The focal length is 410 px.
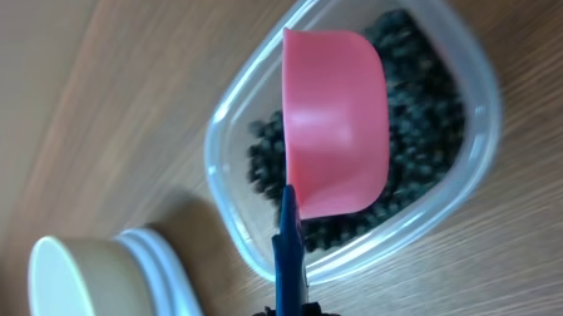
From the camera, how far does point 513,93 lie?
199 millimetres

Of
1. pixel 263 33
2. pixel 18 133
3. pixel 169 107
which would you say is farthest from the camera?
pixel 18 133

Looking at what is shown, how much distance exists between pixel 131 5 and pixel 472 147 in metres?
0.41

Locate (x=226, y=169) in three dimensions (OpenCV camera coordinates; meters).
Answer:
(-0.034, 0.008, 0.254)

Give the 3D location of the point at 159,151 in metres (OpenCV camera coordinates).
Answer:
(-0.125, -0.006, 0.429)

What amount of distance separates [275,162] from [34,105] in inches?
19.64

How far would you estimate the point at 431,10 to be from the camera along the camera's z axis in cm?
15.4

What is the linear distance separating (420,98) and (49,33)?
1.578ft

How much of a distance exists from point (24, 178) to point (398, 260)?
0.72 metres

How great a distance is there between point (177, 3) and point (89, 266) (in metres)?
0.25

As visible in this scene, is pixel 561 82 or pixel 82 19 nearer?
pixel 561 82

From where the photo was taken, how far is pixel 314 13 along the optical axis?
0.20 m

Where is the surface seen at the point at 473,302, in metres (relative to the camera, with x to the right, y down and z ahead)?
(0.108, 0.081, 0.218)

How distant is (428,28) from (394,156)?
0.246 ft

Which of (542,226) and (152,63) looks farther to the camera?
(152,63)

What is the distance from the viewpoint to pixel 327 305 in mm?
290

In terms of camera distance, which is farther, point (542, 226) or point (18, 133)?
point (18, 133)

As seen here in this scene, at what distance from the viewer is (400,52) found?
0.663 feet

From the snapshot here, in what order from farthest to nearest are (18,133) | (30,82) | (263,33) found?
1. (18,133)
2. (30,82)
3. (263,33)

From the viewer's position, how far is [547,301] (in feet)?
0.63

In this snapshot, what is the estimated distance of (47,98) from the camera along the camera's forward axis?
0.60 m

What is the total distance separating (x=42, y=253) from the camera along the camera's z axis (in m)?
0.42

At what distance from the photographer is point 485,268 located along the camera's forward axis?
21.3cm
